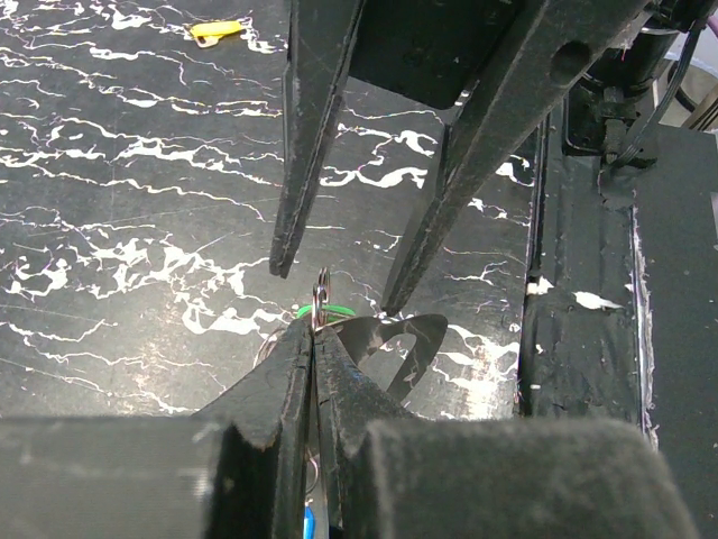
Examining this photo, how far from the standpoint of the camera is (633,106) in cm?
41.6

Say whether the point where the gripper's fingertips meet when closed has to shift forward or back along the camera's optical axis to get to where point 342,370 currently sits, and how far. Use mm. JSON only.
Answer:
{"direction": "back", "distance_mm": 48}

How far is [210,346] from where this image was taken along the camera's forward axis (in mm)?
304

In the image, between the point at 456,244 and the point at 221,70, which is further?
the point at 221,70

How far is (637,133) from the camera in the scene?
1.304 feet

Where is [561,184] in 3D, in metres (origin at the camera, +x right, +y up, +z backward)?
(0.155, 0.065, -0.385)

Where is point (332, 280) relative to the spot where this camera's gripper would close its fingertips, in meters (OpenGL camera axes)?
(-0.004, 0.012, -0.184)

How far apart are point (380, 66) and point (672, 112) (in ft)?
1.237

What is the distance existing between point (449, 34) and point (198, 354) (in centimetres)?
23.8

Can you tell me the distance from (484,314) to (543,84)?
22.3 centimetres

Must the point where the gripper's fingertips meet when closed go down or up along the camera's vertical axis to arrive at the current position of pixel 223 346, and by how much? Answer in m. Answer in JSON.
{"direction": "down", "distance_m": 0.030}

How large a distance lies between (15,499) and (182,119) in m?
0.427

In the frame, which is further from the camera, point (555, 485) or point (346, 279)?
point (346, 279)

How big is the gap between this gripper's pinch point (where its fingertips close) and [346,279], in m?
0.185

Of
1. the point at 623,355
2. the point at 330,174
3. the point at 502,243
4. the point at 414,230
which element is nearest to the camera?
the point at 414,230

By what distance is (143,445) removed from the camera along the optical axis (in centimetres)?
3.1

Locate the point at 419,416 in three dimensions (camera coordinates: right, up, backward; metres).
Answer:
(0.035, -0.086, -0.287)

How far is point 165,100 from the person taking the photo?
420 mm

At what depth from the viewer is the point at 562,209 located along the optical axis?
373 mm

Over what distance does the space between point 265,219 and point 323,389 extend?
0.279 m

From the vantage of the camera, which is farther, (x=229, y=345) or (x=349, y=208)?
(x=349, y=208)

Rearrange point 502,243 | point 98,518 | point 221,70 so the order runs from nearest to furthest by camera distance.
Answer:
point 98,518, point 502,243, point 221,70

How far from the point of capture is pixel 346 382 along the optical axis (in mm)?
94

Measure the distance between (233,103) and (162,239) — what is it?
0.149 metres

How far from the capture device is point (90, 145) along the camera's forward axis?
0.390 m

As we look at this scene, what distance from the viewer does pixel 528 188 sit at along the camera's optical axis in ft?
1.245

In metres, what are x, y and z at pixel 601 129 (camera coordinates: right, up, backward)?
(0.195, 0.112, -0.406)
